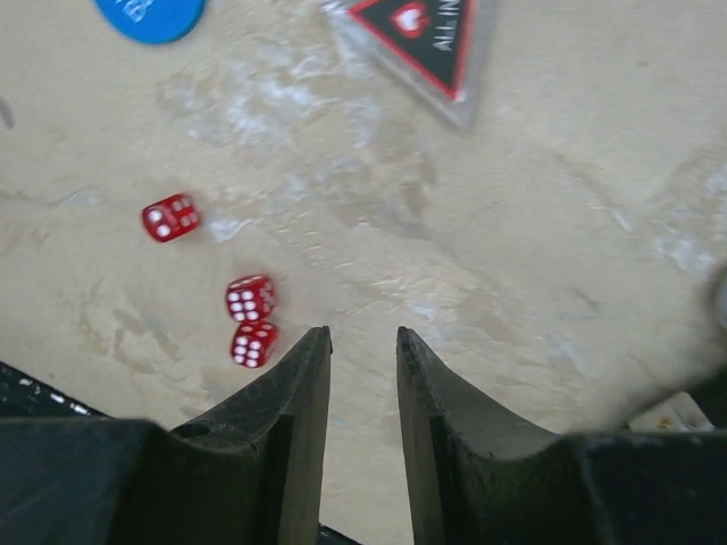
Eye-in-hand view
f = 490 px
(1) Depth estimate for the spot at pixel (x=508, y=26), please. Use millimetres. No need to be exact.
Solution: 184
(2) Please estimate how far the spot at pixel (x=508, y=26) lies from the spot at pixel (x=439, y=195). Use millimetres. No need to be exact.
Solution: 68
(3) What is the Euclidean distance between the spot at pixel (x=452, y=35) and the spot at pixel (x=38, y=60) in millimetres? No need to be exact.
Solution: 181
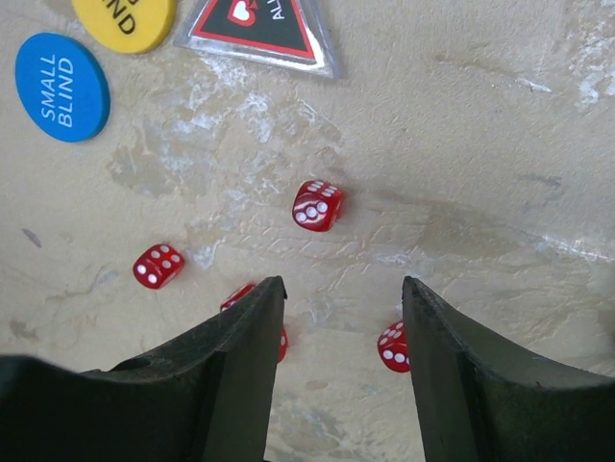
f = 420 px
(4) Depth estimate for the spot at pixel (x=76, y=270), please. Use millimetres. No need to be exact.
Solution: 260
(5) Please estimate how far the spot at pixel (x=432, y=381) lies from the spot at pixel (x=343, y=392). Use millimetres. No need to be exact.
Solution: 143
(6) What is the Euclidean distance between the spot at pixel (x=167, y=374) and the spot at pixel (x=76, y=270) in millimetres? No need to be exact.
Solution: 227
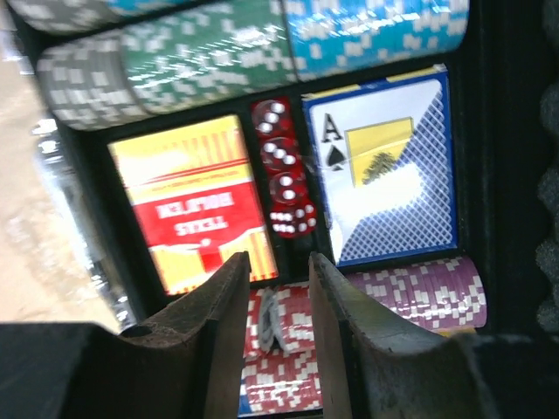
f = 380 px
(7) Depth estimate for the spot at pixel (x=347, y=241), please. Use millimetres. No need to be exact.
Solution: 200
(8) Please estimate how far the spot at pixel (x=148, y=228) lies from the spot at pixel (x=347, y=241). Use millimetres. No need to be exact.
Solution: 107
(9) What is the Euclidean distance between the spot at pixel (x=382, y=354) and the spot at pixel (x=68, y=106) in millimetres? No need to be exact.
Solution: 172
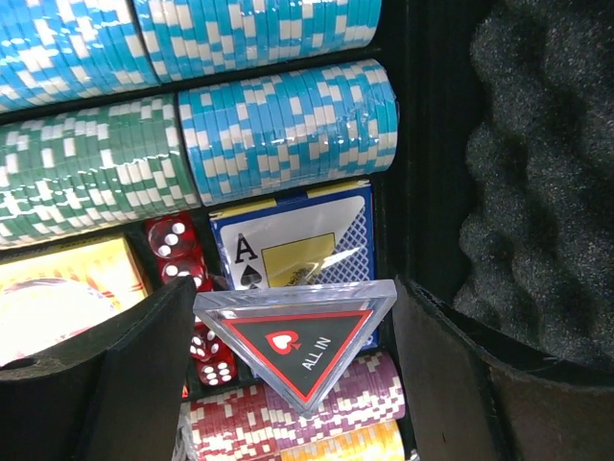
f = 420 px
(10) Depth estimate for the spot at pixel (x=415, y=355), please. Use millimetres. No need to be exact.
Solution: 94
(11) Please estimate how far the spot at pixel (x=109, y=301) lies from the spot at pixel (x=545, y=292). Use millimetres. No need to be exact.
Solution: 161
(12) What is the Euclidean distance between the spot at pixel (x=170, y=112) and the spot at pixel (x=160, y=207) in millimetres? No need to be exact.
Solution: 30
